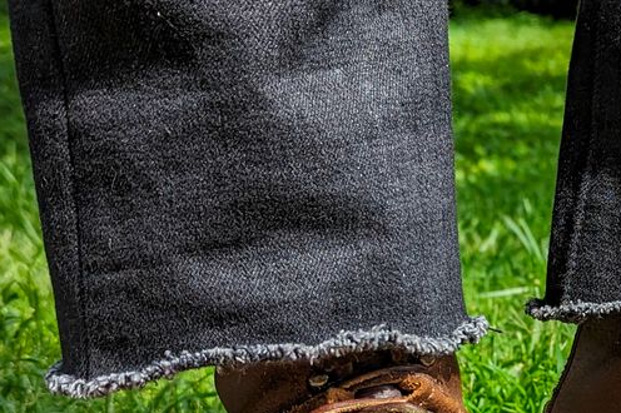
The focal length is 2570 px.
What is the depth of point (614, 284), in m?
0.836
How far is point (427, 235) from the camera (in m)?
0.793
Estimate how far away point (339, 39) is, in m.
0.772
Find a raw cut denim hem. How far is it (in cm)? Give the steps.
Pixel: (269, 356)
Edges: (46, 382), (486, 329)
Span in the image = sqrt((486 - 46)^2 + (382 - 329)^2) = 443 px
Real span: about 13.3 cm
Distance from the camera = focal length * real span / span in the image = 2570 * 13.3 / 443 = 77.2 cm
